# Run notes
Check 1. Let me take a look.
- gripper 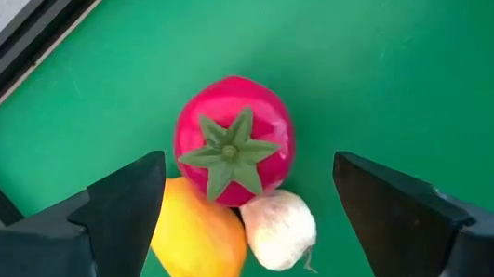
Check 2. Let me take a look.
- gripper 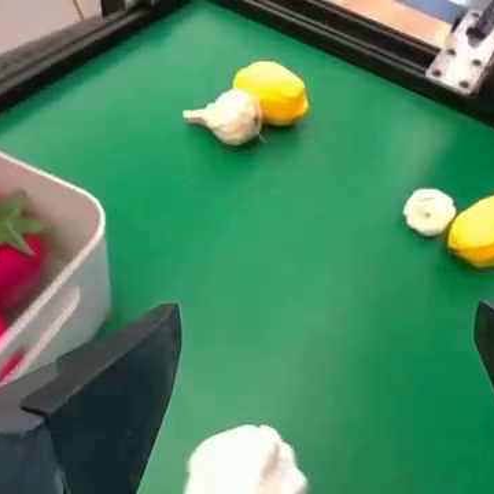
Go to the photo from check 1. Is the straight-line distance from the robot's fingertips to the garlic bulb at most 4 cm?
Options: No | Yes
No

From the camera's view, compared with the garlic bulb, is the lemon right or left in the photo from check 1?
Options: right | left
left

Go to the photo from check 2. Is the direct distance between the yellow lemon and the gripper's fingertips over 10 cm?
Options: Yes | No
Yes

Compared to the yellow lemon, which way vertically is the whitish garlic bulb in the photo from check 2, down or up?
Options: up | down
down

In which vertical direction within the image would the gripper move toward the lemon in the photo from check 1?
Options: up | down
down

